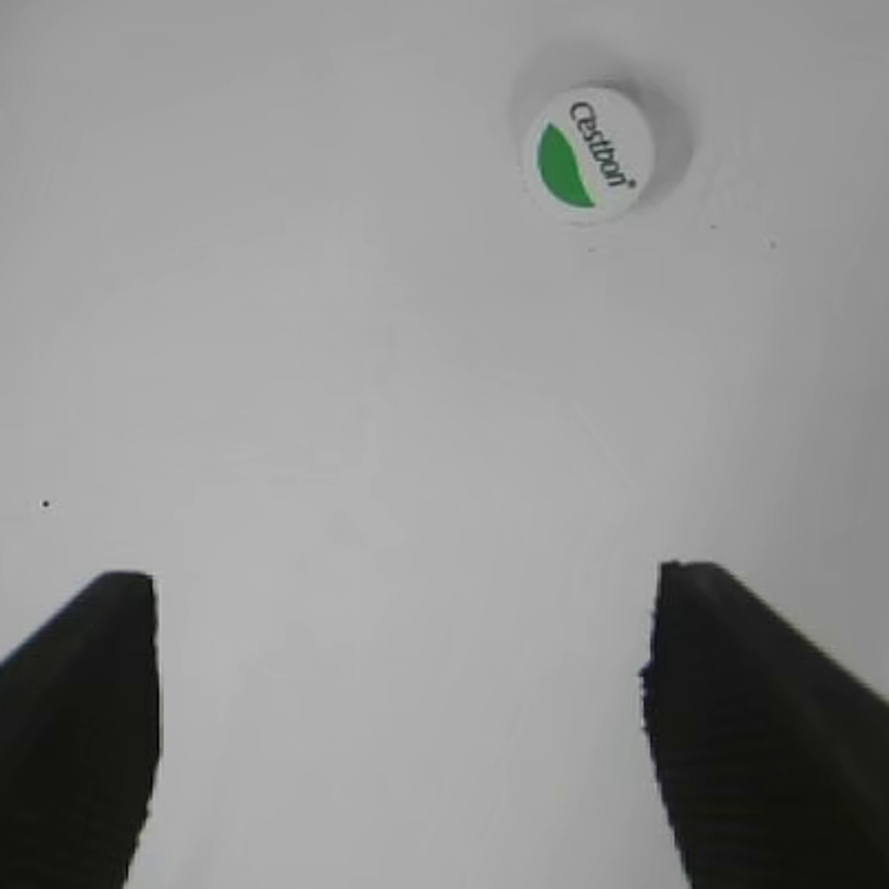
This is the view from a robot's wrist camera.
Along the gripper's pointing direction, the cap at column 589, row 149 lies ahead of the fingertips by 14.5 cm.
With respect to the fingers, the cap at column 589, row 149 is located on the right.
